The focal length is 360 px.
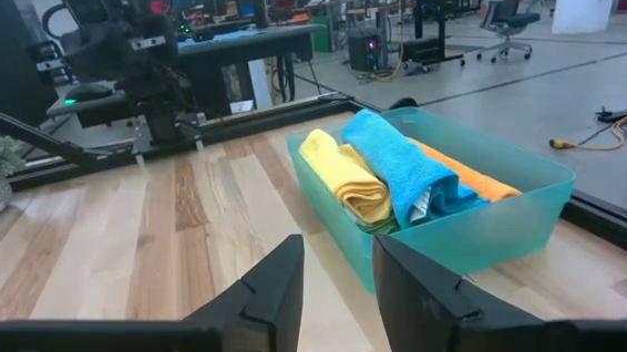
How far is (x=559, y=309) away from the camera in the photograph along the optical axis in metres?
0.253

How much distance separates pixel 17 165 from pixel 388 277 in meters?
0.627

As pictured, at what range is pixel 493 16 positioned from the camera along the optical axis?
15.938 ft

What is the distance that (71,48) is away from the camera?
1.418 feet

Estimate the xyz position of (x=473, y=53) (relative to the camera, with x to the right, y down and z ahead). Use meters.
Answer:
(2.254, -1.723, 5.141)

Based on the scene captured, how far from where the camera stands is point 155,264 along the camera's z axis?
36.3cm

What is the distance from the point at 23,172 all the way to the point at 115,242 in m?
0.362

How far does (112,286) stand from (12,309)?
91 millimetres

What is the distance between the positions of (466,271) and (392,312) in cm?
23.8

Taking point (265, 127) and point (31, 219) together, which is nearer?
point (31, 219)

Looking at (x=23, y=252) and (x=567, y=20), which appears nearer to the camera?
(x=23, y=252)

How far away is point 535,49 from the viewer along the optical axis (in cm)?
511.3

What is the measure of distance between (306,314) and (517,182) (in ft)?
0.738

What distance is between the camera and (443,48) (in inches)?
191.57

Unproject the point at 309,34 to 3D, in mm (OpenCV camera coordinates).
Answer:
(-13, -428, 1101)

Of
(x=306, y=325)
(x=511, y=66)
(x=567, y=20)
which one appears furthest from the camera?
(x=567, y=20)

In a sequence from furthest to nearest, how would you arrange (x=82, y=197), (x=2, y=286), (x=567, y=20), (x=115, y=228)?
(x=567, y=20) > (x=82, y=197) > (x=115, y=228) > (x=2, y=286)

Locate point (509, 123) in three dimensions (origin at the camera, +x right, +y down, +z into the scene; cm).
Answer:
(156.1, -41.9, 290.7)

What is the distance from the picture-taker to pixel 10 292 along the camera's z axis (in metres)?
0.347

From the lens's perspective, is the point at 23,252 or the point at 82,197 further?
the point at 82,197

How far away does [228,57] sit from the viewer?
3.424 ft

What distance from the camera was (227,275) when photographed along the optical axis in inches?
13.06

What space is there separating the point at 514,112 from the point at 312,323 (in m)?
3.391
